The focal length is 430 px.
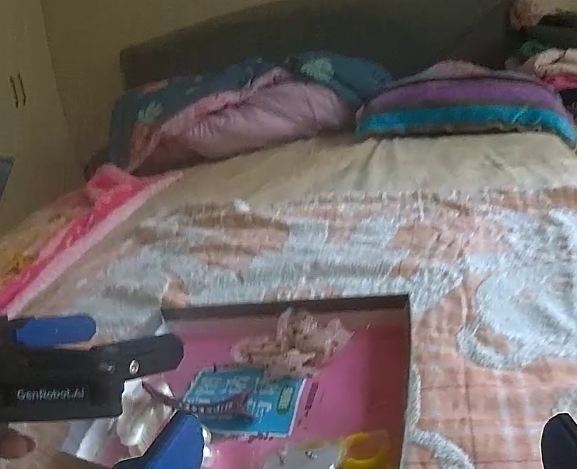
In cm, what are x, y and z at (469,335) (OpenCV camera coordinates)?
(17.3, 9.6, 37.9)

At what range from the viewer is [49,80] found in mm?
2576

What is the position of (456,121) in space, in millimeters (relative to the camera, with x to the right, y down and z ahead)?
(448, -326, 1097)

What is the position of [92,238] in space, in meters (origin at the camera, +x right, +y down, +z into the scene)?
(-0.486, -0.005, 0.982)

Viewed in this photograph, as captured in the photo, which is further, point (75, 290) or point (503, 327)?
point (75, 290)

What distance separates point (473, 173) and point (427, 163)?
5.31 inches

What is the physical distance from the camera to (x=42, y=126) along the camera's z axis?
100.77 inches

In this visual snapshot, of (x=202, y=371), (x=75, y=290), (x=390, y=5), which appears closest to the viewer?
(x=202, y=371)

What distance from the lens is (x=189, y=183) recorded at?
1.264 meters

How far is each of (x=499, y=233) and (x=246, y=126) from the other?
99.6 centimetres

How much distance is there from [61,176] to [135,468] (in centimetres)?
313.5

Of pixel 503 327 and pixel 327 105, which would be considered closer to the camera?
pixel 503 327

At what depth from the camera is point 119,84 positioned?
8.282 feet

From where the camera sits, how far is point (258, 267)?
0.621 meters

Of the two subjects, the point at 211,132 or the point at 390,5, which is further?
the point at 390,5

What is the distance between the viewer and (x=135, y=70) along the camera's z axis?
2308 mm

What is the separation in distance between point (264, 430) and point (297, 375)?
0.205 ft

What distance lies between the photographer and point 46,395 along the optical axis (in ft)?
0.446

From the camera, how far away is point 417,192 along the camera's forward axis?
2.397ft

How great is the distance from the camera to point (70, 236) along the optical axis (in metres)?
1.000

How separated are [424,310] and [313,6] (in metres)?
1.958

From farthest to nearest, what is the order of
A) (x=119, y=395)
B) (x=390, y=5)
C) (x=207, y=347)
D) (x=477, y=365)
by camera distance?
(x=390, y=5)
(x=207, y=347)
(x=477, y=365)
(x=119, y=395)

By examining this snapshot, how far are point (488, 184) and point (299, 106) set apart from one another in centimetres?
77.4
